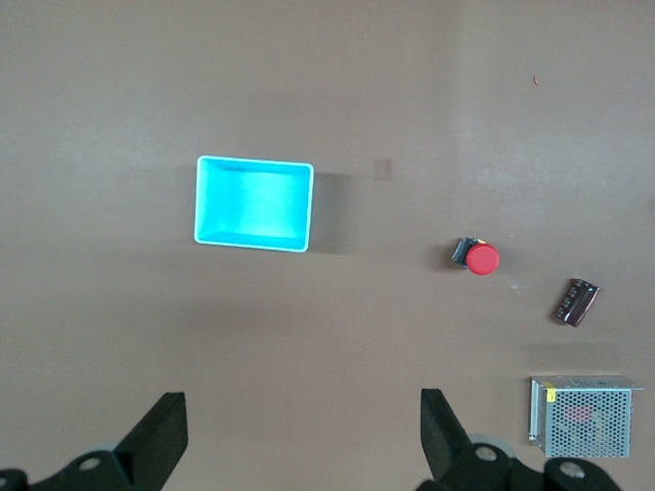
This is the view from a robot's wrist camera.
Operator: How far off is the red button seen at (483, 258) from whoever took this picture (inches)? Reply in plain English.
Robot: The estimated depth of the red button seen at (483, 258) from the camera is 18.6 in.
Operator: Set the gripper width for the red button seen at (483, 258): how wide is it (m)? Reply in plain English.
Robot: The physical width of the red button seen at (483, 258) comes out to 0.039 m.
